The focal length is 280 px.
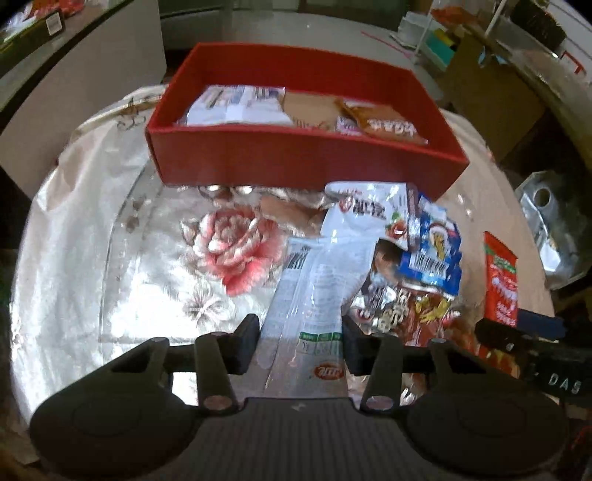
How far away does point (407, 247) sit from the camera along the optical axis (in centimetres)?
22.9

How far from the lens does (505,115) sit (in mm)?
501

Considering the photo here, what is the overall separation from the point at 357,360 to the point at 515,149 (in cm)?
75.3

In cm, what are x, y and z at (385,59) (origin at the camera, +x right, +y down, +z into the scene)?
(41.6, -93.9, 100.9)

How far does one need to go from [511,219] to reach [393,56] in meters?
1.23

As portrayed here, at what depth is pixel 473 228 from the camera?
272 millimetres

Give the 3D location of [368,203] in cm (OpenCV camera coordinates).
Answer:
(6.3, -4.8, 23.6)

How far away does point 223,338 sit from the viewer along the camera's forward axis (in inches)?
4.08

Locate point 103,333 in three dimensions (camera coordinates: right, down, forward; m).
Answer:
(-0.153, 0.060, 0.171)

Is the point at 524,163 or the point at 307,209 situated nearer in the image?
the point at 307,209

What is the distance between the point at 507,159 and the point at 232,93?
0.71 metres

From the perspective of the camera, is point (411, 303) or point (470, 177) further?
point (470, 177)

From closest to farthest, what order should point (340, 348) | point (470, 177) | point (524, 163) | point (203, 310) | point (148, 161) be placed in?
point (340, 348) < point (203, 310) < point (148, 161) < point (470, 177) < point (524, 163)

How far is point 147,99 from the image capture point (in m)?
0.27

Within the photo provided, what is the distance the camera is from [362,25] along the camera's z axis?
122.4 cm

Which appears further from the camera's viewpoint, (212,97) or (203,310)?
(212,97)

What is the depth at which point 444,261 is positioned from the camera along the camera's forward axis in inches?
8.99

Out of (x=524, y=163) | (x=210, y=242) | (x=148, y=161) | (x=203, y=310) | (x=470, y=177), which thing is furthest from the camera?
(x=524, y=163)

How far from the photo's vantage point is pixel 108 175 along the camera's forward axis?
0.737 ft

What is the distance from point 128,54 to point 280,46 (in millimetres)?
345

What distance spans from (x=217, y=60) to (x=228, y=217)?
0.22 metres

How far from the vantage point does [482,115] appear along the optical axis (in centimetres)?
58.8

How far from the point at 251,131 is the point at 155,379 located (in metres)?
0.17
